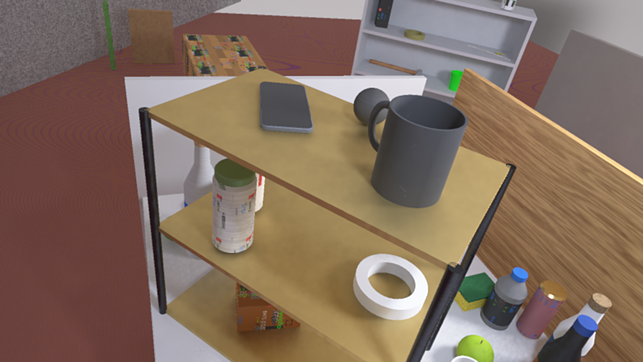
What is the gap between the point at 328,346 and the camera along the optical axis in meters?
0.845

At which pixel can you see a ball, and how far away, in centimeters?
[367, 104], 64.3 centimeters

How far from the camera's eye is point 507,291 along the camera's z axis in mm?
897

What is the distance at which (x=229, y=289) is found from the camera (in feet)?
3.027

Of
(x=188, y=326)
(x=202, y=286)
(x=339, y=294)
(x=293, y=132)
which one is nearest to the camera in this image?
(x=293, y=132)

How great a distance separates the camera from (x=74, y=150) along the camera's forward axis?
2326 mm

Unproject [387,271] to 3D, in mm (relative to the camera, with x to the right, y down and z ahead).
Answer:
(110, 151, 726)

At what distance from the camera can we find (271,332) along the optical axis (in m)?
0.852

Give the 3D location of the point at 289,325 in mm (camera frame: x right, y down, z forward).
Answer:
(-63, 283, 861)

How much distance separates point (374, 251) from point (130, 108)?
671 millimetres

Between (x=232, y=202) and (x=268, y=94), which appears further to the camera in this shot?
(x=268, y=94)

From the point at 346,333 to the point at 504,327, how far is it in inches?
19.52

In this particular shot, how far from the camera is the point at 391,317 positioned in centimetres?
64.6

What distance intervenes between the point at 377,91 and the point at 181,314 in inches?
22.43

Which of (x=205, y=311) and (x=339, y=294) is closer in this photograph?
(x=339, y=294)

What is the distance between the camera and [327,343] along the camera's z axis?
85.0 cm

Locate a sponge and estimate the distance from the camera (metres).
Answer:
(474, 291), 0.982 metres

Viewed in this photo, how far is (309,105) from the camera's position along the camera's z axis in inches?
27.82

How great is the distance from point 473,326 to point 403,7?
2.031 m

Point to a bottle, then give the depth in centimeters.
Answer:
(505, 300), 90.3 centimeters
